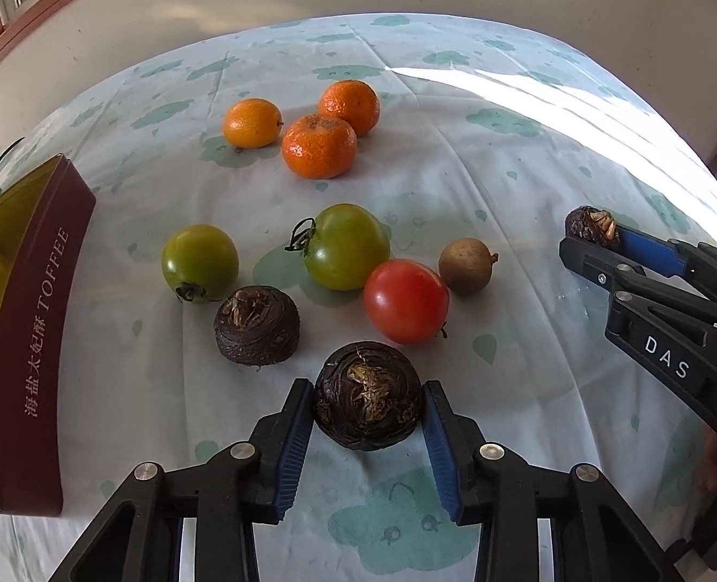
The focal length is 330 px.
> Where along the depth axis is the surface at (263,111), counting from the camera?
184 mm
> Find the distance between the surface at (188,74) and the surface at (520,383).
443 mm
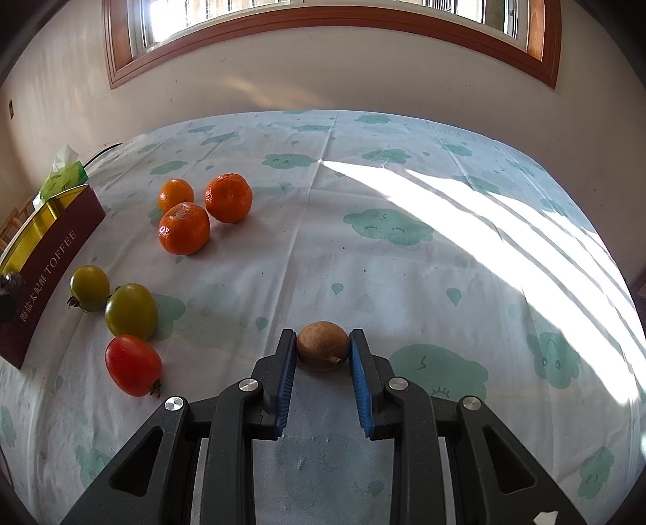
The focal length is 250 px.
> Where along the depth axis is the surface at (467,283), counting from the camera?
151 mm
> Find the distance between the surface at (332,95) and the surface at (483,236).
592 mm
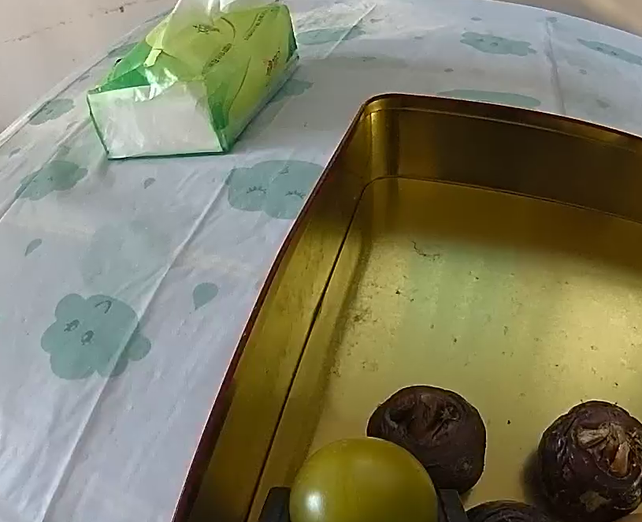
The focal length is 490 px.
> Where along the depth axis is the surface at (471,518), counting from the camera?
109 mm
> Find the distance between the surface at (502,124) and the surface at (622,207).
73 mm
